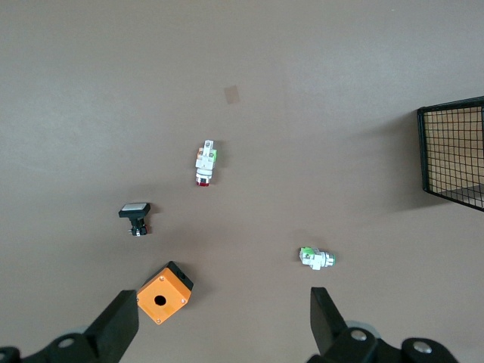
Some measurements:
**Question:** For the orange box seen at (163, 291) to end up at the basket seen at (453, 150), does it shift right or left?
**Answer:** right

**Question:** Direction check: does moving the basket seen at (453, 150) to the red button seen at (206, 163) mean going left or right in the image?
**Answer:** left

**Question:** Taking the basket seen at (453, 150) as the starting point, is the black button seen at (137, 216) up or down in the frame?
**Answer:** down

